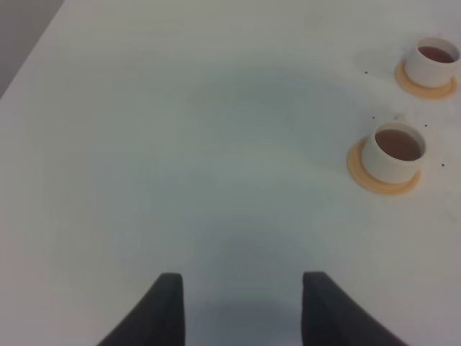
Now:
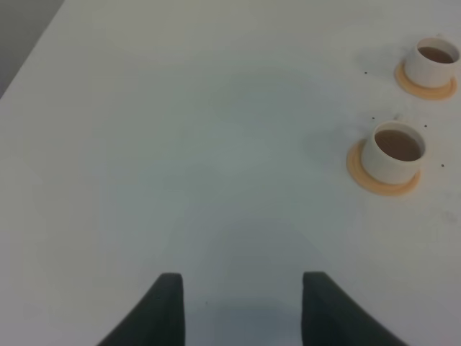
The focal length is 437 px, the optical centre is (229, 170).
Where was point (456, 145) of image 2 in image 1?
[456, 145]
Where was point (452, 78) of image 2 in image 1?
[453, 77]
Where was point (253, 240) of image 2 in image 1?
[253, 240]
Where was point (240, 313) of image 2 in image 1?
[240, 312]
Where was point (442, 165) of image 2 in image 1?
[442, 164]
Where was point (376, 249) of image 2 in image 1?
[376, 249]
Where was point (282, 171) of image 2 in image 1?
[282, 171]
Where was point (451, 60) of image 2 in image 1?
[452, 59]
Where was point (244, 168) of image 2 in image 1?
[244, 167]
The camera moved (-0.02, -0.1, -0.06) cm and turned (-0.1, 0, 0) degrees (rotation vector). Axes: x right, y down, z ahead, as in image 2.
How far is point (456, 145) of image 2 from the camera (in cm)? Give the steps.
In image 1: (456, 145)
Lens distortion: small
With the camera's turn undone = (456, 145) rotated by (0.1, 0, 0) degrees = (456, 144)
Shift in y = 144 - 145 = -1 px, too small to triangulate
Depth by eye ≈ 46.1 cm
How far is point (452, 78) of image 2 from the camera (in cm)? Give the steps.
In image 1: (453, 77)
Lens distortion: small
With the camera's turn undone = (453, 77) rotated by (0.1, 0, 0) degrees = (453, 76)
Shift in y = 76 - 78 = -2 px, too small to triangulate
Depth by eye ≈ 52.7 cm
